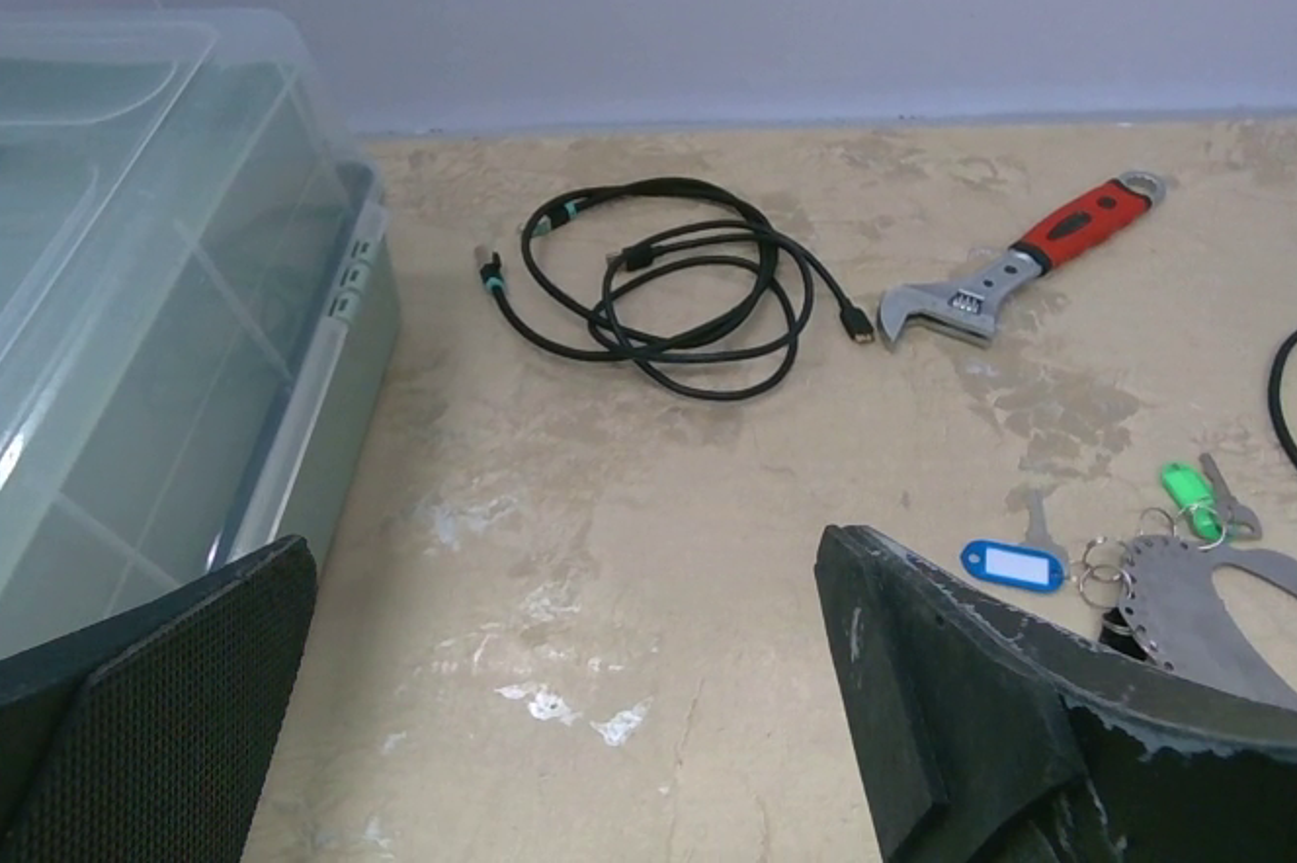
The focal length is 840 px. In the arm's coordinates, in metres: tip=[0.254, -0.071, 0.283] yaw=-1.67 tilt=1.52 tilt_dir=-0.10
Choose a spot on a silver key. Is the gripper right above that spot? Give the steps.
Silver key: pixel (1235, 512)
Where the gripper would land: (642, 850)
Offset right in the image ≈ 0.315 m
Offset up in the image ≈ 0.153 m
Image right, in the arm's axes = (cos(yaw), sin(yaw)) = (cos(-1.67), sin(-1.67)) = (-0.099, -0.995)
Image up, in the arm's axes = (-sin(yaw), cos(yaw)) = (0.995, -0.099)
Move = offset right × image right + offset up × image up = 0.315 × (-0.099, -0.995) + 0.153 × (0.995, -0.099) = (0.121, -0.329) m
Target = tip + move = (0.254, -0.071) + (0.121, -0.329) = (0.375, -0.400) m
Length of the move = √(0.121² + (-0.329)²) = 0.351 m
Lined up (within 0.02 m)? 0.351 ≥ 0.02, so no
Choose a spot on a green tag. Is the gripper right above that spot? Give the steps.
Green tag: pixel (1188, 491)
Where the gripper would land: (642, 850)
Offset right in the image ≈ 0.294 m
Offset up in the image ≈ 0.165 m
Image right, in the arm's axes = (cos(yaw), sin(yaw)) = (cos(-1.67), sin(-1.67)) = (-0.099, -0.995)
Image up, in the arm's axes = (-sin(yaw), cos(yaw)) = (0.995, -0.099)
Move = offset right × image right + offset up × image up = 0.294 × (-0.099, -0.995) + 0.165 × (0.995, -0.099) = (0.135, -0.309) m
Target = tip + move = (0.254, -0.071) + (0.135, -0.309) = (0.389, -0.380) m
Length of the move = √(0.135² + (-0.309)²) = 0.337 m
Lined up (within 0.02 m)? 0.337 ≥ 0.02, so no
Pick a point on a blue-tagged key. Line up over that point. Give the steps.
Blue-tagged key: pixel (1010, 565)
Where the gripper would land: (642, 850)
Offset right in the image ≈ 0.189 m
Offset up in the image ≈ 0.125 m
Image right, in the arm's axes = (cos(yaw), sin(yaw)) = (cos(-1.67), sin(-1.67)) = (-0.099, -0.995)
Image up, in the arm's axes = (-sin(yaw), cos(yaw)) = (0.995, -0.099)
Move = offset right × image right + offset up × image up = 0.189 × (-0.099, -0.995) + 0.125 × (0.995, -0.099) = (0.106, -0.200) m
Target = tip + move = (0.254, -0.071) + (0.106, -0.200) = (0.360, -0.271) m
Length of the move = √(0.106² + (-0.200)²) = 0.226 m
Lined up before the move (within 0.02 m)? 0.226 ≥ 0.02, so no
